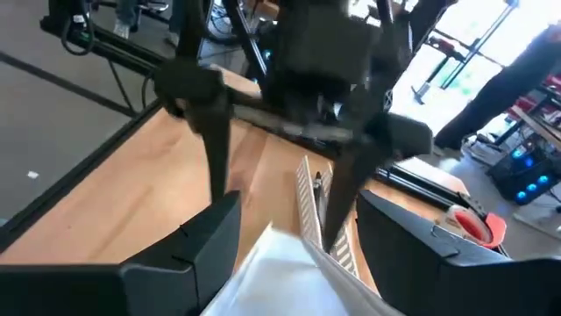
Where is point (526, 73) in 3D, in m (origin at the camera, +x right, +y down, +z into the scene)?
(1.829, -0.625, 2.079)

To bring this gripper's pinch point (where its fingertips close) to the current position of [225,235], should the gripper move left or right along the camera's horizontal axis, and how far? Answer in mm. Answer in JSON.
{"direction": "left", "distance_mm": 25}

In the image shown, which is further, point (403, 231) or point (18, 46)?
point (18, 46)

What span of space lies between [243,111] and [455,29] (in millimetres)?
4079

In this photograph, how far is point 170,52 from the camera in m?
2.281

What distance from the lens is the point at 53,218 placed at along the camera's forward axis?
0.299 metres

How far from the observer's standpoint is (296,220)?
43.3 centimetres

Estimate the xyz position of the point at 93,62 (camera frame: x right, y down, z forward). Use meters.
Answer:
(-1.171, -0.598, 1.769)

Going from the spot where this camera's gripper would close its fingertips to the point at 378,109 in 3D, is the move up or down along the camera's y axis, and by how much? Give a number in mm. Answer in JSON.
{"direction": "up", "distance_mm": 50}

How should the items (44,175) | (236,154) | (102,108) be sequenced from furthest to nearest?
(102,108) → (44,175) → (236,154)

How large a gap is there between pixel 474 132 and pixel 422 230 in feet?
9.700

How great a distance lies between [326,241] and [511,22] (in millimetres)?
4135

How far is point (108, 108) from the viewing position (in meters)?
1.560

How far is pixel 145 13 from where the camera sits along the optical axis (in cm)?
253.8

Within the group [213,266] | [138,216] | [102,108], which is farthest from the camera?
[102,108]

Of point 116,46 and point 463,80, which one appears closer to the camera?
point 116,46

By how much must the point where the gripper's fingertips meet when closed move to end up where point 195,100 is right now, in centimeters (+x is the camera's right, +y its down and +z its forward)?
(-5.7, -5.0, 4.9)

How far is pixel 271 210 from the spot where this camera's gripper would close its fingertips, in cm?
32.6

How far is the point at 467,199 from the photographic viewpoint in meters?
0.652

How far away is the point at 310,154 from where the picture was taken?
57.4 cm

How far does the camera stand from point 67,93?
151.3 centimetres

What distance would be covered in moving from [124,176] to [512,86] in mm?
2741

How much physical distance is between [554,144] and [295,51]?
2.861 m

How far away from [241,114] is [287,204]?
296 mm

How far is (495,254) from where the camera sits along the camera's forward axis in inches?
2.38

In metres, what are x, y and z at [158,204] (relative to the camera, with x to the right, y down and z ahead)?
(-0.154, 0.059, 0.360)

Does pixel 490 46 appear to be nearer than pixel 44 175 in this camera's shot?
No
